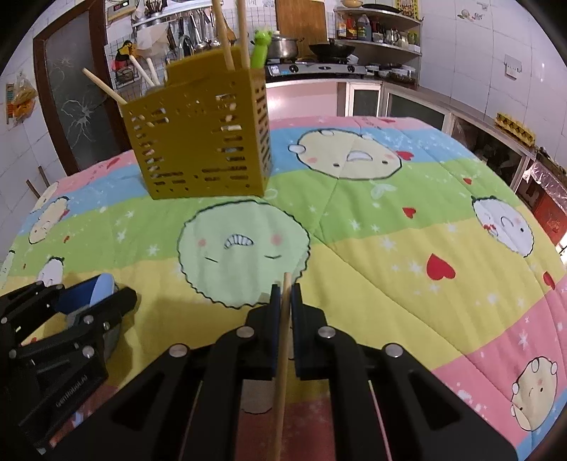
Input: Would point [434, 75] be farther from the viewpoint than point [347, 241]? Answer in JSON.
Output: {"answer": true}
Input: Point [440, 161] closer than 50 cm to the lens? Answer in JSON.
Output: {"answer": true}
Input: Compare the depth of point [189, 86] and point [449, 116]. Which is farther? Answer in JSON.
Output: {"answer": "point [449, 116]"}
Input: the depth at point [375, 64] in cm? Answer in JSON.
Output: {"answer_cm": 142.4}
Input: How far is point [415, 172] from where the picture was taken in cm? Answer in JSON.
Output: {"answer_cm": 22.9}
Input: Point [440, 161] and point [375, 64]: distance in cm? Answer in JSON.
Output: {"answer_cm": 195.1}
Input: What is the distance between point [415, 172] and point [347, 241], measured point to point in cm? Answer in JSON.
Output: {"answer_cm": 14.9}
